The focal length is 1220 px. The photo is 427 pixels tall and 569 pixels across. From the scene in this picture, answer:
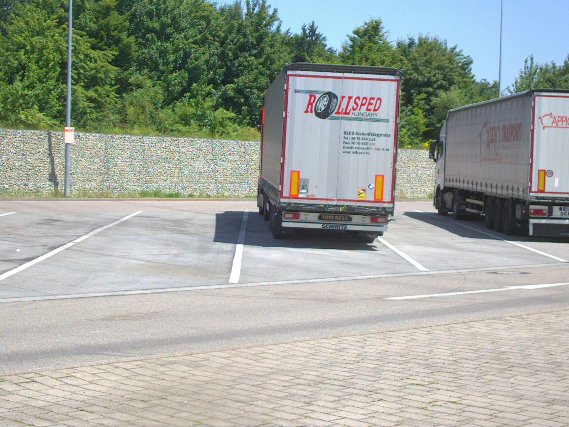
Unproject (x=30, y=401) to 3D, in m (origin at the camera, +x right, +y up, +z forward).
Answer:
(-1.61, -1.18, 7.68)

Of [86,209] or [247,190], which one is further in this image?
[247,190]

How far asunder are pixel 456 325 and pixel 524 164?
2269 cm

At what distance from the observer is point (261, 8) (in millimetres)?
62811

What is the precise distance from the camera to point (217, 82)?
60933 mm

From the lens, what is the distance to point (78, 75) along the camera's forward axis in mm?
51970

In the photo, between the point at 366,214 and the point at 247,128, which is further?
the point at 247,128

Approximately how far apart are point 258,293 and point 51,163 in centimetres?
3206

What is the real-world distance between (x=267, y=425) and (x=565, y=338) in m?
5.01

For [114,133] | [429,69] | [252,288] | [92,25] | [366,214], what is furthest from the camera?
[429,69]

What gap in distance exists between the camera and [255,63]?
59.8 m

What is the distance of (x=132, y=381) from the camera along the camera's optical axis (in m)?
8.47

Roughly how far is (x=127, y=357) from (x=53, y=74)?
4190 cm

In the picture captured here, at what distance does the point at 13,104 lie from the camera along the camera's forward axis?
49.5m

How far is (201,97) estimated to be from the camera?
57.3 m

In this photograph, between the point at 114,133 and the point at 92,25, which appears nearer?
the point at 114,133

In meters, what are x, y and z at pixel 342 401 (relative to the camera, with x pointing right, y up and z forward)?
(0.38, -1.22, 8.00)

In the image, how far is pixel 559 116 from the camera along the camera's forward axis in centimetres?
3200

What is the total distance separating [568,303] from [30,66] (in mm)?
39155

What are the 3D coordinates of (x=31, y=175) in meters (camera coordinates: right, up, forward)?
(-9.83, 1.47, 47.09)

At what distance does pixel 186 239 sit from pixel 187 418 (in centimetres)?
2061

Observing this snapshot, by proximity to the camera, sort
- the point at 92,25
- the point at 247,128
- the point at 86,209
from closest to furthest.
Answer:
1. the point at 86,209
2. the point at 92,25
3. the point at 247,128

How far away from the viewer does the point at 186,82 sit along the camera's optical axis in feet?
185
